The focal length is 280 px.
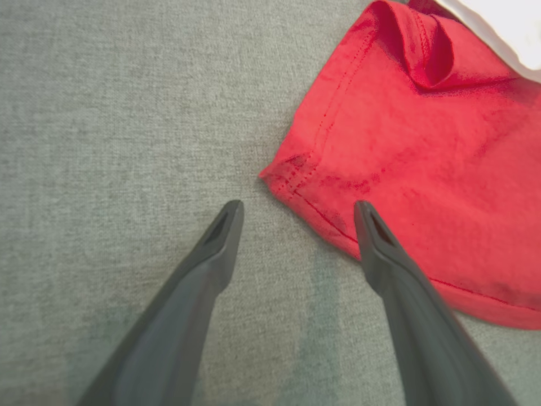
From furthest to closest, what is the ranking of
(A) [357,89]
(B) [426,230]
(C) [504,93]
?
(C) [504,93] > (A) [357,89] > (B) [426,230]

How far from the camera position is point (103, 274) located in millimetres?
94

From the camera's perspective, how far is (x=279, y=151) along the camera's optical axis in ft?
0.342

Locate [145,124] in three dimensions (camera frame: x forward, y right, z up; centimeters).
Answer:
(11.1, -4.9, 3.1)

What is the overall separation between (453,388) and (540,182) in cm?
15.3

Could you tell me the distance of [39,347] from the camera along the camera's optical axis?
0.085m

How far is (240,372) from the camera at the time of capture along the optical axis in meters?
0.099

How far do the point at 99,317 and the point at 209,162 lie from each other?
6.5 cm

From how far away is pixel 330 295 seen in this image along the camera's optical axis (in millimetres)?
114

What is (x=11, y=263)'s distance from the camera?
0.288 ft

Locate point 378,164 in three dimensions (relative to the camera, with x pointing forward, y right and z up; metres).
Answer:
(0.126, 0.051, 0.018)

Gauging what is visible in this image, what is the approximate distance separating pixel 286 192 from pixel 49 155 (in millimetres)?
86

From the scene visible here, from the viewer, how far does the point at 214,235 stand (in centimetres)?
8.9

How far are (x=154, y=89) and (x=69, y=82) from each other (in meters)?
0.031

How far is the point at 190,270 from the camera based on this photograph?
0.252ft

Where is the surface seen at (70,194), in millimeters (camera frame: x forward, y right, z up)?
(97, -68, 3)

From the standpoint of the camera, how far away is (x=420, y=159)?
0.136 metres

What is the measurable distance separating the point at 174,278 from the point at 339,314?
0.233 feet

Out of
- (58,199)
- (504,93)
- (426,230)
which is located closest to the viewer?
(58,199)

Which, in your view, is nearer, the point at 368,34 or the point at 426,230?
the point at 426,230

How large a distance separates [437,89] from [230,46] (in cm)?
12.2

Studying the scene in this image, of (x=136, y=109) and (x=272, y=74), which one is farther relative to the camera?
(x=272, y=74)

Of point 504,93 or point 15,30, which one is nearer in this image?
point 15,30
